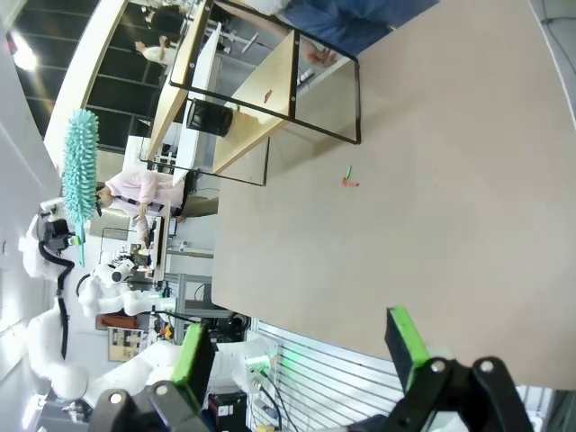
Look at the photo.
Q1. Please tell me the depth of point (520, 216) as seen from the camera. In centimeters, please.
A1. about 31.9 centimeters

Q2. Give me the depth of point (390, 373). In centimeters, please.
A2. about 61.8 centimeters

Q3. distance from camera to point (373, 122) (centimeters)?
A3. about 56.9 centimeters

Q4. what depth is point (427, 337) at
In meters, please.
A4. about 0.411 meters

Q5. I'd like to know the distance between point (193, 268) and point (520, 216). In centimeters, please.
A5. about 339.9 centimeters

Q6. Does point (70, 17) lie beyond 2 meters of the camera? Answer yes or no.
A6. yes

